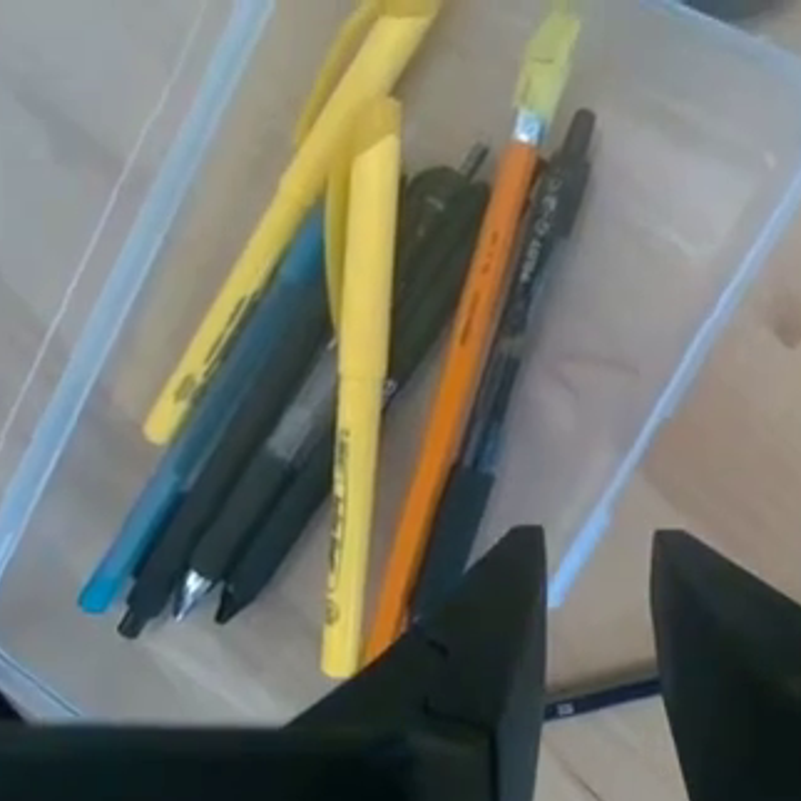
- Sorting by position in the frame with the lowest in the image listed first, which of the blue pen at (x=257, y=337) or the pencil at (x=546, y=73) comes first?
1: the blue pen
2: the pencil
- 1
- With pixel x increasing to the right, is the image centre's x minus the pencil at (x=546, y=73)'s x-coordinate positive or negative?
1: negative
2: positive
- 1
- If you trim the photo inward from its left edge, which gets cut off first, the yellow pen at (x=396, y=36) or the blue pen at (x=257, y=337)?
1: the yellow pen
2: the blue pen
- 2
- Which direction would be a mistaken instruction for sliding from the pencil at (x=546, y=73) over to the blue pen at (x=257, y=337) in this image, left or right?
1: right
2: left
- 1
- Rejecting the object shown higher in the frame, which of the blue pen at (x=257, y=337) or the pencil at (x=546, y=73) would be chosen?
1: the pencil
2: the blue pen
- 2
